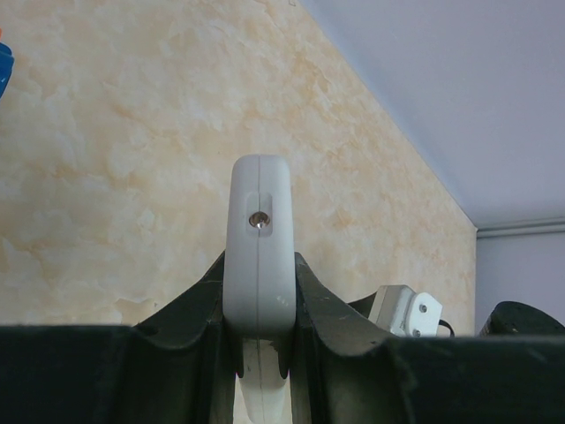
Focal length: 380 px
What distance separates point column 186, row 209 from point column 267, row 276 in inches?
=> 10.6in
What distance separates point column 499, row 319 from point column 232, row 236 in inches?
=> 10.8in
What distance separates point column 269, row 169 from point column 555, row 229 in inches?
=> 40.3in
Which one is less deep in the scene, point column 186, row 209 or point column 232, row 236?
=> Point column 232, row 236
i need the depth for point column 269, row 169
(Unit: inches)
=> 4.2in
